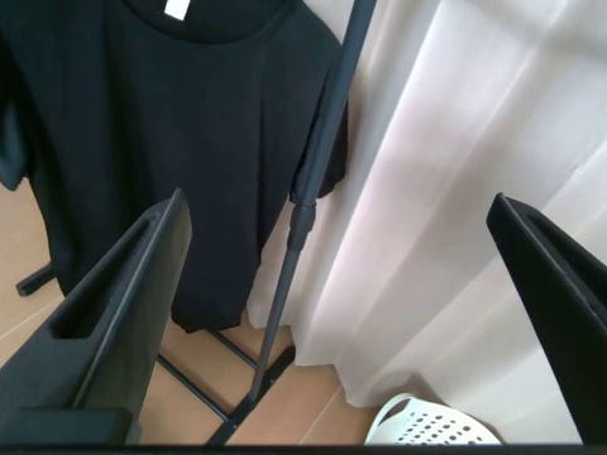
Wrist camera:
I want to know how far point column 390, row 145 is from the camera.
Estimated at 61.9 centimetres.
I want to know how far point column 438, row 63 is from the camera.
Estimated at 52.6 centimetres.
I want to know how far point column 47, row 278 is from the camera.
Estimated at 121.9 centimetres.
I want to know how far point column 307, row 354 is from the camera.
Estimated at 114.0 centimetres.
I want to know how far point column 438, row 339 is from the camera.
Estimated at 82.1 centimetres.
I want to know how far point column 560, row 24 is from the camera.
Estimated at 46.1 centimetres.
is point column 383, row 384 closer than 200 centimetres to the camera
yes
